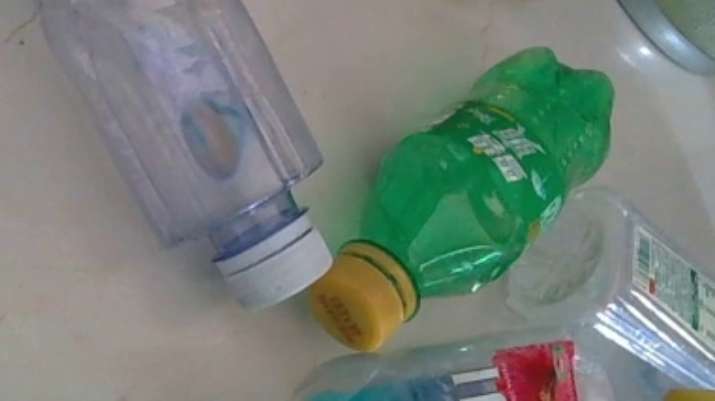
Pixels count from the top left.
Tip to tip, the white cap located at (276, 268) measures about 3.0 centimeters.
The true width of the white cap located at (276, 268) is 1.8 centimeters.
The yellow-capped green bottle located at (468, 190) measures 5.6 centimeters across.
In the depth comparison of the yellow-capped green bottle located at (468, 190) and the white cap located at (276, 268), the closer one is the white cap.
